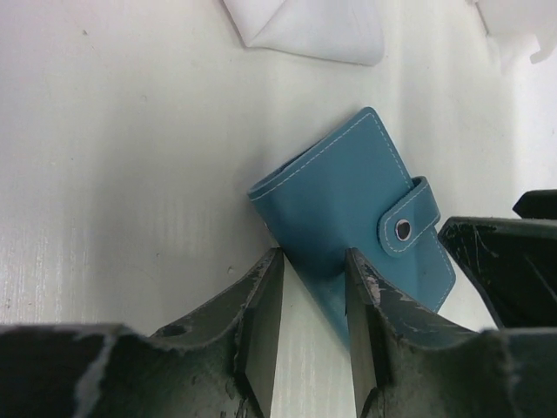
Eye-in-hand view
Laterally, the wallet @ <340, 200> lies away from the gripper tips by one centimetre right.
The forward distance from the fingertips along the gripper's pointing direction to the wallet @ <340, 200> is two centimetres.
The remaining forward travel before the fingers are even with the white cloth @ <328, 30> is nine centimetres.
